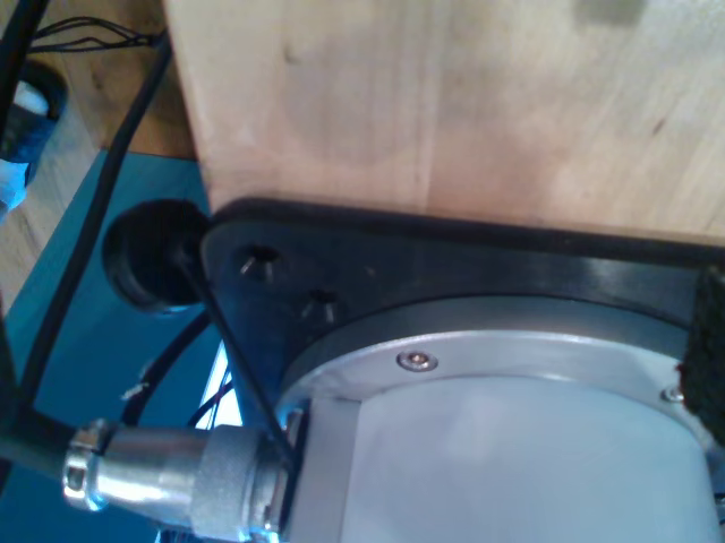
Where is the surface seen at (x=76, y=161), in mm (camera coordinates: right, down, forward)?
(-423, -172, 1039)

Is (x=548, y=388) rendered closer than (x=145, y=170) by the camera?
Yes

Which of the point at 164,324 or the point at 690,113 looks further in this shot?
the point at 164,324

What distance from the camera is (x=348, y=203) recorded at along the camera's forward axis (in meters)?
0.12

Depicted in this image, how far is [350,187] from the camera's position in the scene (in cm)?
11.9

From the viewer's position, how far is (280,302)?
138mm

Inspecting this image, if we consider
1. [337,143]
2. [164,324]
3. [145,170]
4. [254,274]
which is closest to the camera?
[337,143]

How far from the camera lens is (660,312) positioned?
0.12m

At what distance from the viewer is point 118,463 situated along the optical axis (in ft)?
0.47

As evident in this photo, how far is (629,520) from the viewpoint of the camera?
12.0 cm

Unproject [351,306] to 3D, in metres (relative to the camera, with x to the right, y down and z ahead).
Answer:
(-0.002, 0.006, 0.135)

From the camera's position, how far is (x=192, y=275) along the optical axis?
5.32 inches

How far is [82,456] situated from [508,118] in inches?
4.28

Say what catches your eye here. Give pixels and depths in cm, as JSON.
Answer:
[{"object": "metal connector", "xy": [170, 481], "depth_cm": 14.2}]

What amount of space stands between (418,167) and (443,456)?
5.3 cm

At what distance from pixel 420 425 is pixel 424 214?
4.1cm

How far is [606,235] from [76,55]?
923 mm

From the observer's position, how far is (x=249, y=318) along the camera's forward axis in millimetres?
145
